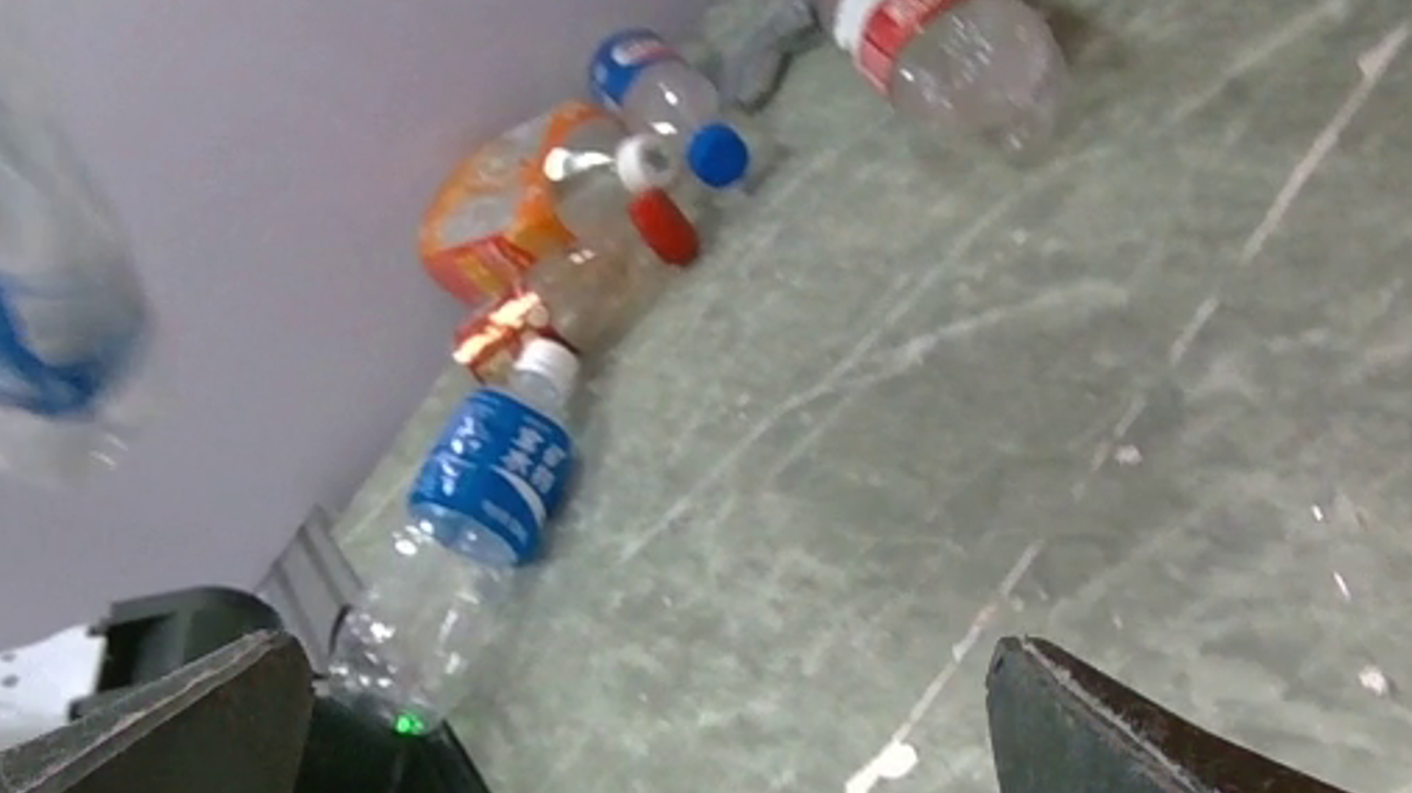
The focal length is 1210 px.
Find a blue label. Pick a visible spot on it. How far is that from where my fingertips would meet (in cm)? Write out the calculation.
Where the fingertips would meet: pixel (648, 661), depth: about 14.9 cm
Blue label: pixel (497, 466), depth: about 59.6 cm
Ahead = object depth - fingertip depth = 59.6 - 14.9 = 44.7 cm
Right of the fingertips: about -9.2 cm
Down from the fingertips: about -4.0 cm
Straight-line distance = sqrt(ahead^2 + right^2 + down^2) = sqrt(44.7^2 + (-9.2)^2 + (-4.0)^2) = 45.8 cm
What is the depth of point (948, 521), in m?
0.436
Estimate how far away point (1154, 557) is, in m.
0.369
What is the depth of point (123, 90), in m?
0.691
